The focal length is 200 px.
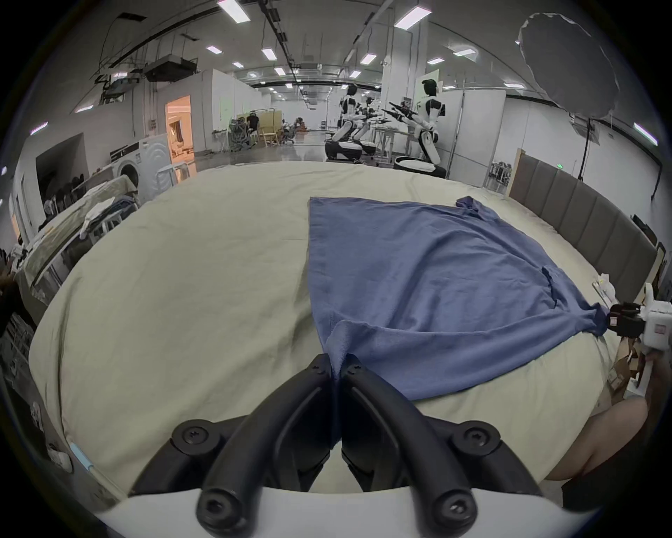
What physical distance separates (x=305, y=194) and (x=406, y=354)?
0.440 meters

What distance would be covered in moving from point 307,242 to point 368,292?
0.137 meters

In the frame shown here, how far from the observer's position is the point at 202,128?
445.8 centimetres

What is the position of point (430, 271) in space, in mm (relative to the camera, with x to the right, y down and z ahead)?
(125, 2, 246)

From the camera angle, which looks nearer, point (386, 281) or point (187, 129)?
point (386, 281)

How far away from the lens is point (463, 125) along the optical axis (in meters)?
2.275

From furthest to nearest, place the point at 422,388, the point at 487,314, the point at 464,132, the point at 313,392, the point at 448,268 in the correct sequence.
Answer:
the point at 464,132 > the point at 448,268 > the point at 487,314 > the point at 422,388 > the point at 313,392

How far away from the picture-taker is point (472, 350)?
14.8 centimetres

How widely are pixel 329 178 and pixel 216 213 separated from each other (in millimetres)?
385

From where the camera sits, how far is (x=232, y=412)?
0.114 metres

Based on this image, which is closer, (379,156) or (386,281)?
(386,281)

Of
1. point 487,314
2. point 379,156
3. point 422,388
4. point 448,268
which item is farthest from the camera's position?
point 379,156

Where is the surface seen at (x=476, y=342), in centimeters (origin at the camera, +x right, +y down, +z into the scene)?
(13.6, 7.1, 15.4)

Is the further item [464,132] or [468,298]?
[464,132]

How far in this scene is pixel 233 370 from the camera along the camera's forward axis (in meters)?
0.141

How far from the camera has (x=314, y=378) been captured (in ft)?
0.279

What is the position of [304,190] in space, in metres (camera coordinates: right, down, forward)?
(-0.086, -0.212, 0.503)

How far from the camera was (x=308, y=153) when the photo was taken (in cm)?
435.3

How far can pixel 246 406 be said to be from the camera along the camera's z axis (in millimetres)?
120

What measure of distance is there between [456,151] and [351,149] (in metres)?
1.923

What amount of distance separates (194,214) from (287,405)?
1.571ft

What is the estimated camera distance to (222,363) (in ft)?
0.474

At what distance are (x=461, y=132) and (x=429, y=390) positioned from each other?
3.840m
